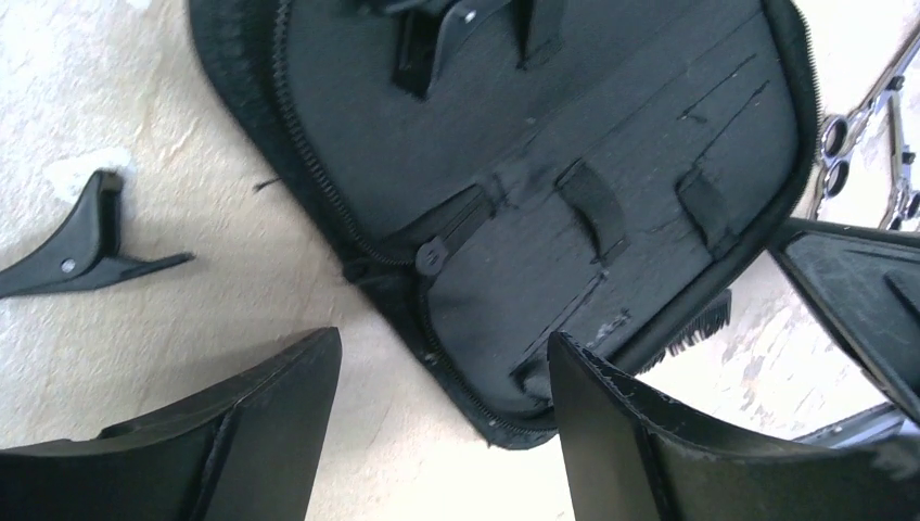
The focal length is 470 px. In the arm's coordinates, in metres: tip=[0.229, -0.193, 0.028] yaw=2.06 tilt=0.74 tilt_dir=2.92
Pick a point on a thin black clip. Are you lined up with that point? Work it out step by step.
Thin black clip: at (75, 263)
Going straight down, the gripper lands at: (426, 328)
Gap right in the picture ≈ -0.086 m
Gap up in the picture ≈ 0.038 m
Picture right, in the arm's axes = (cos(yaw), sin(yaw)) = (cos(2.06), sin(2.06)) = (-0.470, 0.883)
Picture up, in the arm's axes = (-sin(yaw), cos(yaw)) = (-0.883, -0.470)
Move = gap right · picture right + gap up · picture up = -0.086 · (-0.470, 0.883) + 0.038 · (-0.883, -0.470) = (0.007, -0.094) m
Target = tip + move = (0.229, -0.193) + (0.007, -0.094) = (0.236, -0.287) m
Distance to move = √(0.007² + (-0.094)²) = 0.094 m
Lined up (within 0.02 m)? 0.094 ≥ 0.02, so no
